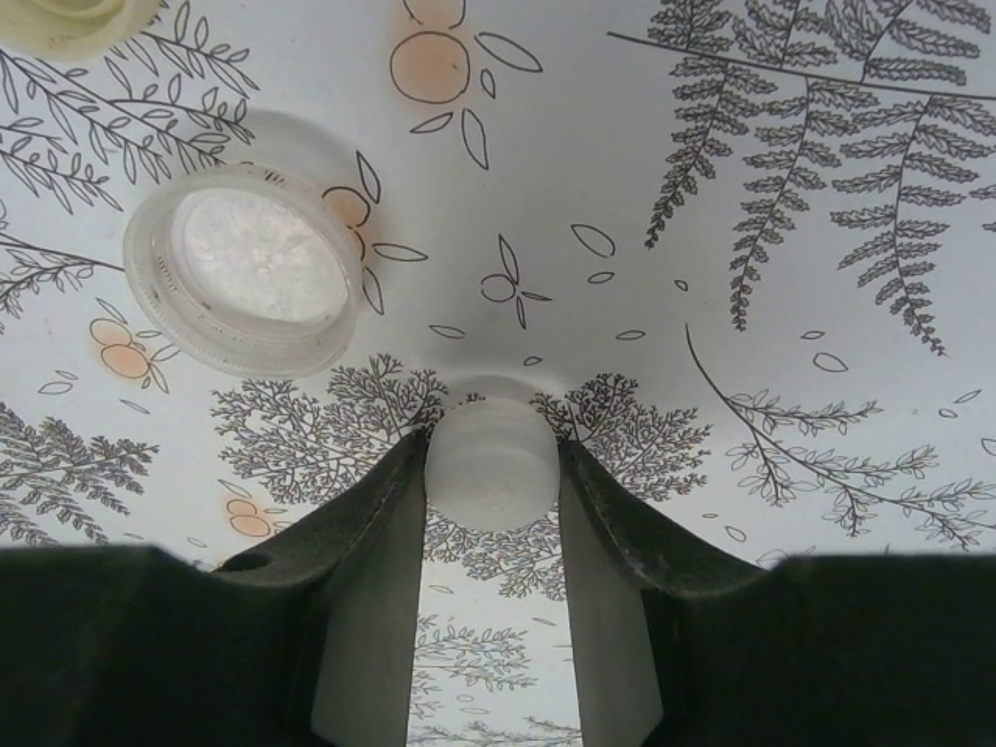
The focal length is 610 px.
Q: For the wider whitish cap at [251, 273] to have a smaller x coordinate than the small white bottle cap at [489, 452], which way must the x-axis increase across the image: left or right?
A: right
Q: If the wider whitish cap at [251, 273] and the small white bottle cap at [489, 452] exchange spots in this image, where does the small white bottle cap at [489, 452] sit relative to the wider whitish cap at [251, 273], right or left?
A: left
